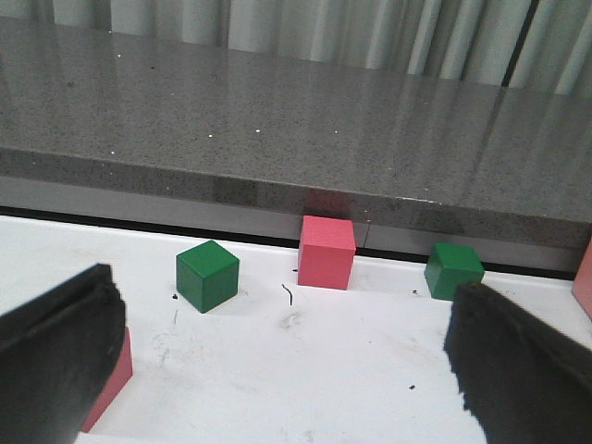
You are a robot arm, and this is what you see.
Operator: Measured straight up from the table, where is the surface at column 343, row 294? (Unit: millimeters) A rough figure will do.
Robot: 0 millimeters
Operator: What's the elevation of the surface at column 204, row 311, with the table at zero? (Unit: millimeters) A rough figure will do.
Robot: 0 millimeters
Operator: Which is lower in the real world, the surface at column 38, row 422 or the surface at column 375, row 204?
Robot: the surface at column 375, row 204
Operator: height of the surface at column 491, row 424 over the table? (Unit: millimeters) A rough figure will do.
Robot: 277 millimeters
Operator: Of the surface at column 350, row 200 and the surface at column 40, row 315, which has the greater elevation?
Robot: the surface at column 40, row 315
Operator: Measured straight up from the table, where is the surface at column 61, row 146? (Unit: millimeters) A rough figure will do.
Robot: 95 millimeters
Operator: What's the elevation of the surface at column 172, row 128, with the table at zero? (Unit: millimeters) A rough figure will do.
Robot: 94 millimeters
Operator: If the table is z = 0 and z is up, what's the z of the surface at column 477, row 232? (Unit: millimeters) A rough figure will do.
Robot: 58 millimeters
